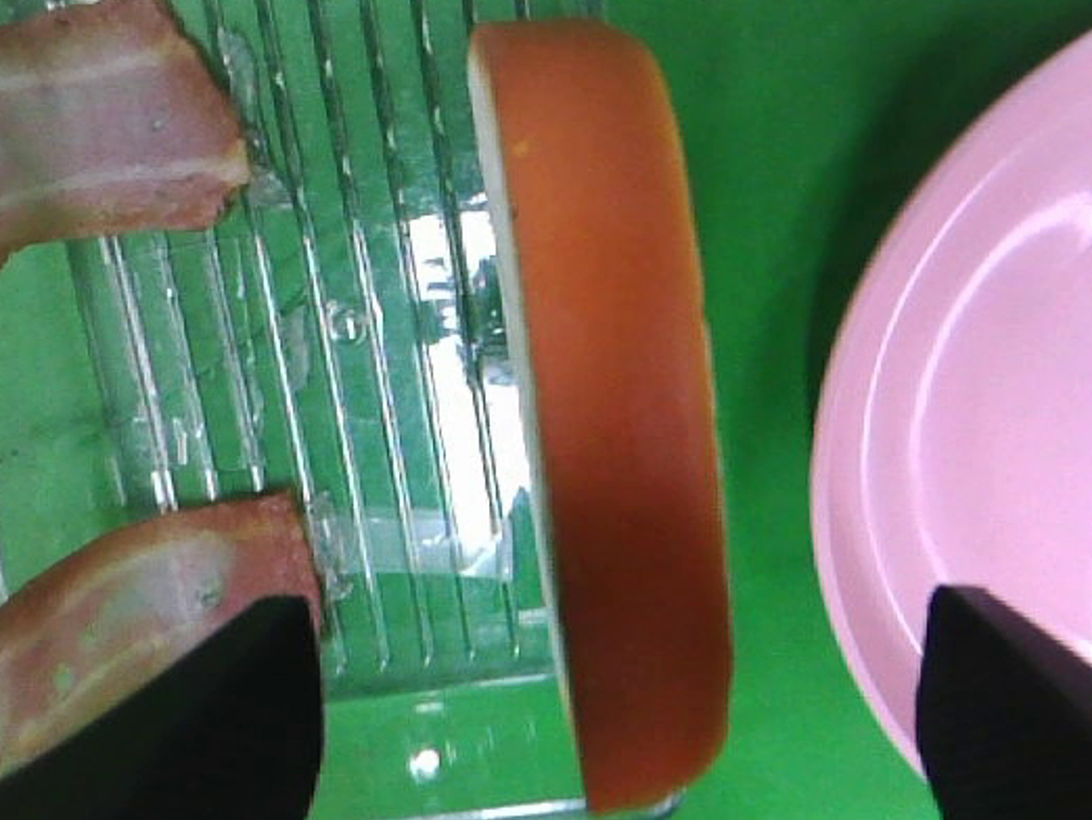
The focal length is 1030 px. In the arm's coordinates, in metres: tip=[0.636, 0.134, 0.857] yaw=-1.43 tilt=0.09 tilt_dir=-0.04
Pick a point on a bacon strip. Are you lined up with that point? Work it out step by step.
Bacon strip: at (93, 124)
Going straight down, the gripper lands at: (617, 664)
Offset right in the picture ≈ -0.108 m
Offset up in the picture ≈ 0.055 m
Picture right, in the arm's axes = (cos(yaw), sin(yaw)) = (cos(-1.43), sin(-1.43)) = (0.140, -0.990)
Picture up, in the arm's axes = (-sin(yaw), cos(yaw)) = (0.990, 0.140)
Move = offset right × picture right + offset up × picture up = -0.108 × (0.140, -0.990) + 0.055 × (0.990, 0.140) = (0.039, 0.115) m
Goal = tip + move = (0.636, 0.134) + (0.039, 0.115) = (0.675, 0.249) m
Distance to move = √(0.039² + 0.115²) = 0.121 m
Lined up (within 0.02 m)? 0.121 ≥ 0.02, so no
